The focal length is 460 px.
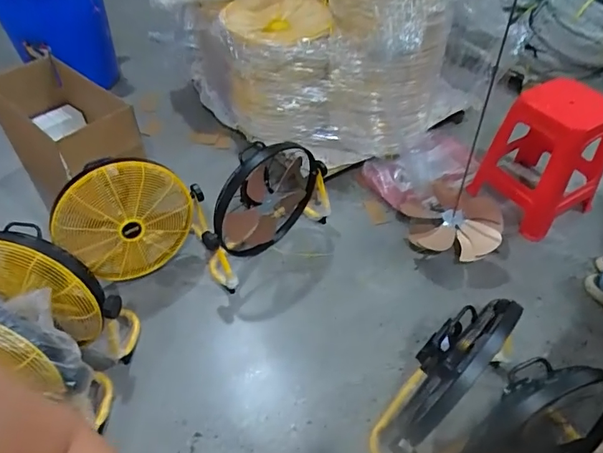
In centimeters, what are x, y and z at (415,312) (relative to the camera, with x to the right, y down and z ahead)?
(37.0, 28.1, 149.0)

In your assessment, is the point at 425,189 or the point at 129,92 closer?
the point at 425,189

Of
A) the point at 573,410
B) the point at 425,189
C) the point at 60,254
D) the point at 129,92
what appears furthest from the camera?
the point at 129,92

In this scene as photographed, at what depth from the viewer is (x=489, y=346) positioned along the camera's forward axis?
0.950 m

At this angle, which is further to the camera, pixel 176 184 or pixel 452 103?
pixel 452 103

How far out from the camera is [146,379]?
1.448 m

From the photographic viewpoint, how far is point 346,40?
57.19 inches

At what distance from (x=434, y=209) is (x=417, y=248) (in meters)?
0.231

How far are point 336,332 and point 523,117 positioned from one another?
3.232 feet

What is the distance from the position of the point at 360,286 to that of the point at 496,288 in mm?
482

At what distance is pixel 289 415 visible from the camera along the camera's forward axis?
4.318 feet

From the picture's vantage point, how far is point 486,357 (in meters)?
0.944

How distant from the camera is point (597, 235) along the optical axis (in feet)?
5.379

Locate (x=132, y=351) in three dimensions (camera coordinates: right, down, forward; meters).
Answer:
(-0.532, 0.394, 1.467)

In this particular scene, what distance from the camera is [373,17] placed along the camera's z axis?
141.5 cm

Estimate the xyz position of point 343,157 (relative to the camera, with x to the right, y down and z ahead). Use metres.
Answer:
(0.177, -0.288, 1.927)

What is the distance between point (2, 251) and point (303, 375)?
887mm

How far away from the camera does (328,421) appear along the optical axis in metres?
1.307

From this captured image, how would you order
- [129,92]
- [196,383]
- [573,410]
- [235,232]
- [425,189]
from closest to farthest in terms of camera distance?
[573,410], [196,383], [235,232], [425,189], [129,92]

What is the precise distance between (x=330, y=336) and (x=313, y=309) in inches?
4.41

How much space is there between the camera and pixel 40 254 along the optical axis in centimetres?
120.7

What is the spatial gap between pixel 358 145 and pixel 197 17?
0.850m

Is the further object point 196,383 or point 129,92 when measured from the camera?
point 129,92
